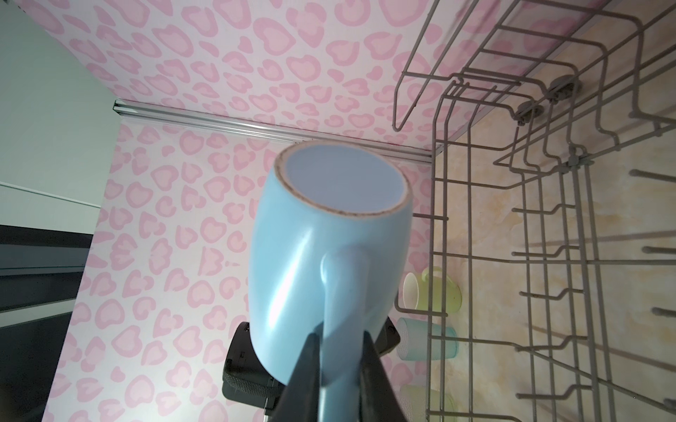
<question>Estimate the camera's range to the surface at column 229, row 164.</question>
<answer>Around 713 millimeters.</answer>
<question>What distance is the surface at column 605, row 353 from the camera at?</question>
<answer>Around 256 millimeters.</answer>
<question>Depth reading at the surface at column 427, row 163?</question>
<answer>Around 770 millimeters.</answer>
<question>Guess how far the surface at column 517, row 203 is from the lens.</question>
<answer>Around 394 millimeters.</answer>
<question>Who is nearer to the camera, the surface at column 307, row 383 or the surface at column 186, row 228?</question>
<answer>The surface at column 307, row 383.</answer>
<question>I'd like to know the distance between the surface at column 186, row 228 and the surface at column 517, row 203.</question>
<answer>Around 785 millimeters.</answer>
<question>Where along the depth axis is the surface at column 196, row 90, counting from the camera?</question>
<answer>Around 612 millimeters.</answer>
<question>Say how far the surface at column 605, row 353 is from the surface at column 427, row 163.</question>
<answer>Around 592 millimeters.</answer>
